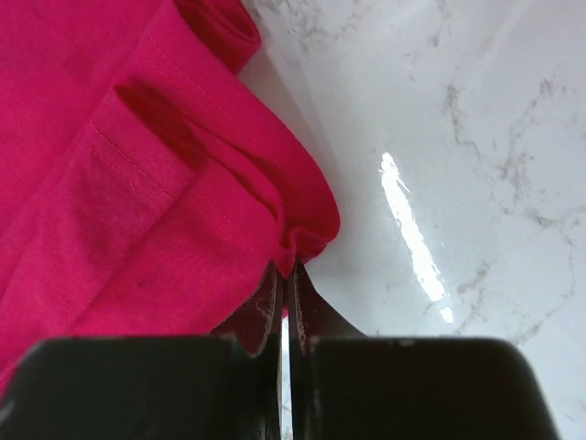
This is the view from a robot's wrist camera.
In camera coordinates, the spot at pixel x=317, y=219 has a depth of 0.143 m.
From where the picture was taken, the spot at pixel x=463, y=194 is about 0.137 m away.
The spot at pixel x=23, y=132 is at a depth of 0.149 m.
